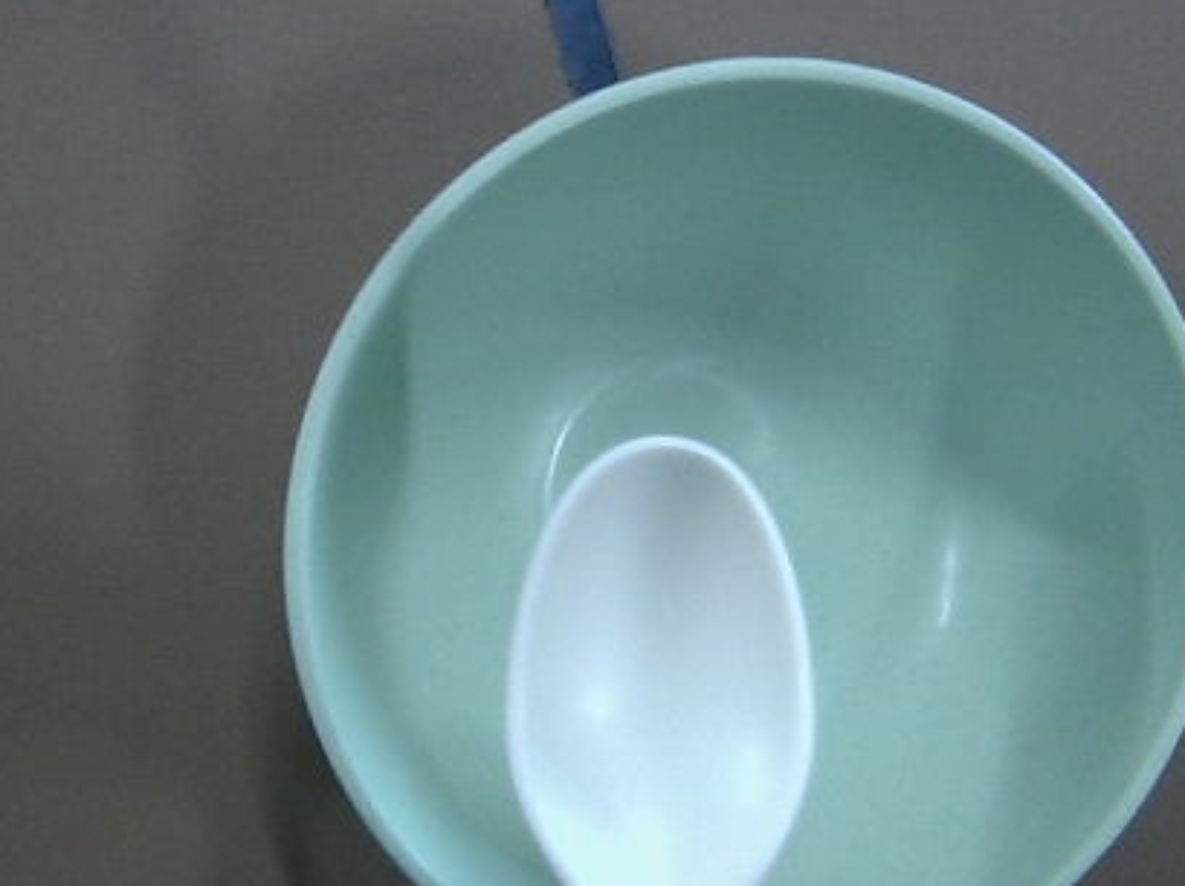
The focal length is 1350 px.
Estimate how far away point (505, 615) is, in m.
0.227
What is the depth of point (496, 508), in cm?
22.7
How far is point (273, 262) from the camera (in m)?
0.233
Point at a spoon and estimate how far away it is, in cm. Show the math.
Location: (659, 707)
Endpoints: (514, 781), (806, 781)
Apparent size = 806 - 514 = 292 px
Physical size ≈ 3.2 cm
Depth = focal length · physical size / apparent size = 1350 · 3.2 / 292 = 14.8 cm
